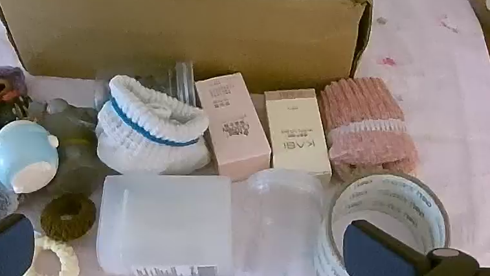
(1) In a mirrored copy of this image, which would be further right, the blue-and-white toy or the pink sock at (x=369, y=129)?
Solution: The blue-and-white toy.
(2) If this image were projected onto a thin screen and watched from in front of the screen, would the blue-and-white toy appear to the right or left of the pink sock at (x=369, y=129)?
Solution: Left.
(3) Assuming grippers parked at each side edge of the image and the closer one picks things up, will the right gripper pick up the white plastic box at (x=165, y=226)?
Solution: No.
